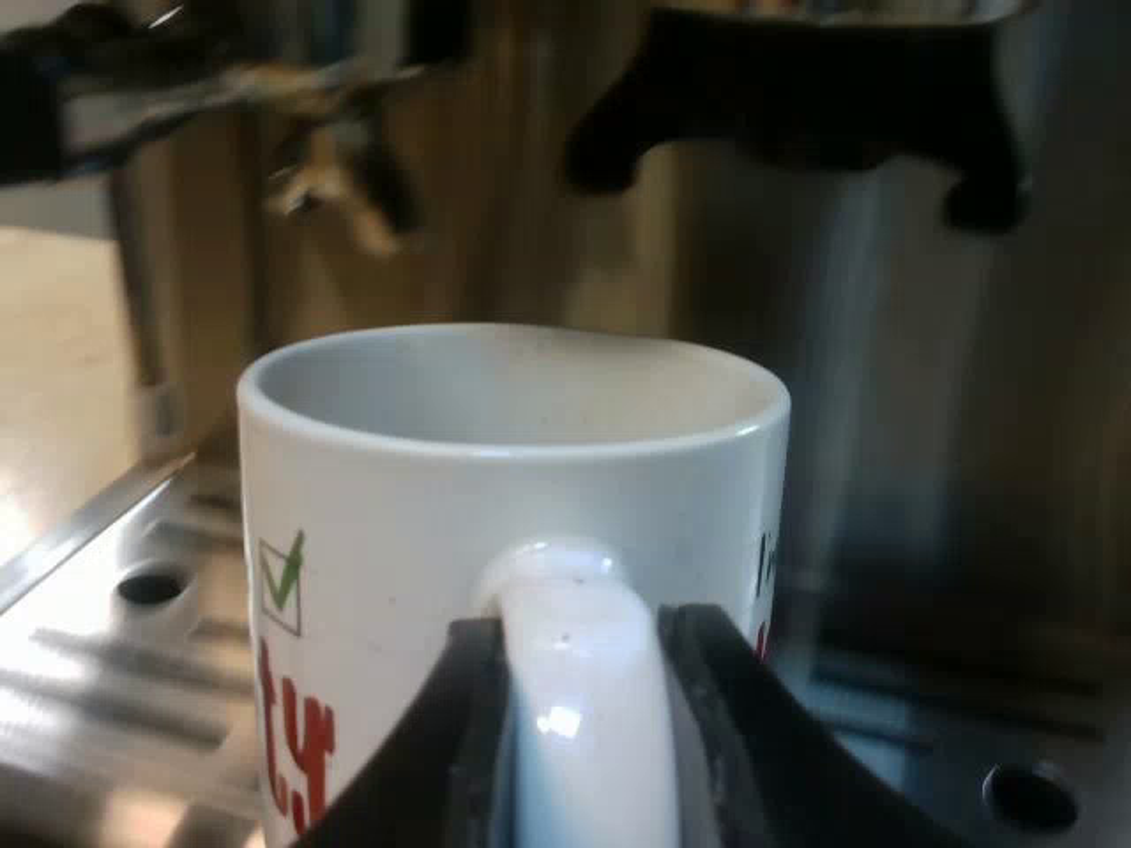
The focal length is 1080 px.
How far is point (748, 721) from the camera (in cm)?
8.4
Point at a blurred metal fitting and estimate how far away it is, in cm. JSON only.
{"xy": [336, 159], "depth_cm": 22.2}
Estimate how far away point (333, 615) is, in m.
0.134
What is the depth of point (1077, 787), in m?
0.236
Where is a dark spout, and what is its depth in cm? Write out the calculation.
Location: (796, 106)
Opposite edges: (585, 112), (1012, 129)
Size in pixels = √((1012 - 585)² + (129 - 112)²) = 427 px
Physical size ≈ 7.7 cm
Depth = focal length × physical size / size in pixels = 1080 × 7.7 / 427 = 19.5 cm
